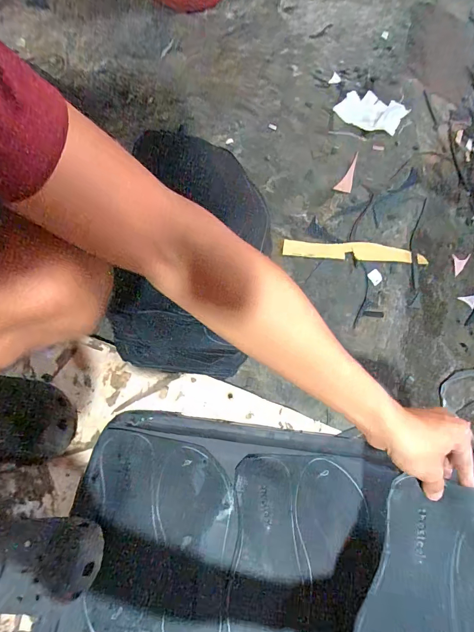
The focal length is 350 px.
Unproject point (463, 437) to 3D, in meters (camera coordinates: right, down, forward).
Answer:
(0.214, 0.117, 0.304)

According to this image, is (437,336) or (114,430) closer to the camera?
(114,430)

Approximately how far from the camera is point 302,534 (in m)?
0.432

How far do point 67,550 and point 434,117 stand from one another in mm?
1026

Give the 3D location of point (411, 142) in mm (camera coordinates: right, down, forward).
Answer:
(341, -322, 704)

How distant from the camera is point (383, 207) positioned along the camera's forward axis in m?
0.645

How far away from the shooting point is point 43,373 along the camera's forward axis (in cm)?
54.1

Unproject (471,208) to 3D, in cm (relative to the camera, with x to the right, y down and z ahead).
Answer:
(45.9, -19.8, 68.6)

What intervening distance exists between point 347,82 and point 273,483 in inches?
30.50

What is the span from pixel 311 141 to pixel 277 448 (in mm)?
607

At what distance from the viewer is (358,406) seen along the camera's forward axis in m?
0.288

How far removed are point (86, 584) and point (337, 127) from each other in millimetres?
857

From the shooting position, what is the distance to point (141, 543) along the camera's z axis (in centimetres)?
43.7

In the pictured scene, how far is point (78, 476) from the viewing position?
0.487m

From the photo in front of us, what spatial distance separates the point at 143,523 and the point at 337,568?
264 millimetres

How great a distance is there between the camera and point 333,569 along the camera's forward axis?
406 mm

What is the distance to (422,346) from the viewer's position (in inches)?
21.53

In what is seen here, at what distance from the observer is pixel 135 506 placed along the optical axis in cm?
45.8

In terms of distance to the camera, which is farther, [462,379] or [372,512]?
[462,379]

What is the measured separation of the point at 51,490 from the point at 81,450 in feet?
0.220

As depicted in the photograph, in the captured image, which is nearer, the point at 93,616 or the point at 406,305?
the point at 93,616
